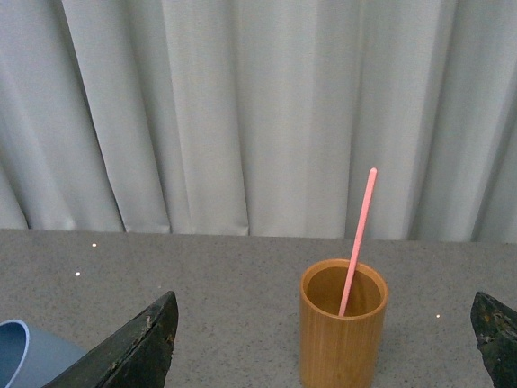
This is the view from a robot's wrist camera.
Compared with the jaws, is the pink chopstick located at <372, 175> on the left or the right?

Right for the pink chopstick located at <372, 175>.

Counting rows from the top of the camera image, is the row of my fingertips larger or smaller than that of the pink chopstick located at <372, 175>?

The row number is larger for the fingertips.

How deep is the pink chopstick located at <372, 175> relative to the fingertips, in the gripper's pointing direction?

24.6cm in the pointing direction.

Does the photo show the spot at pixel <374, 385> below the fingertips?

Yes.

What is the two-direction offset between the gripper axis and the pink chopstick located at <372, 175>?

It's 7.3cm to the right and 6.7cm down.

